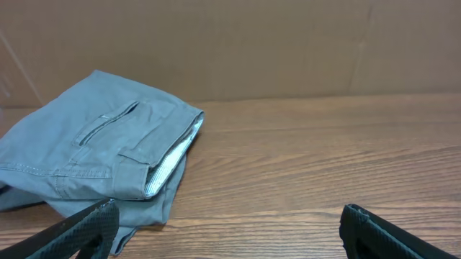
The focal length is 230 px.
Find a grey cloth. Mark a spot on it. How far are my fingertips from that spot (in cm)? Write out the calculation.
Where the fingertips would meet: pixel (228, 212), depth ≈ 9.5 cm
Grey cloth: pixel (96, 147), depth ≈ 30.2 cm
Forward = object depth - fingertip depth = 30.2 - 9.5 = 20.7 cm
Right of the fingertips ≈ -17.3 cm
Down from the fingertips ≈ -1.1 cm
Distance = √(forward² + right² + down²) = √(20.7² + (-17.3)² + (-1.1)²) = 27.0 cm
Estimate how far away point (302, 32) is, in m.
0.546
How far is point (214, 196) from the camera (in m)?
0.328
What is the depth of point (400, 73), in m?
0.630
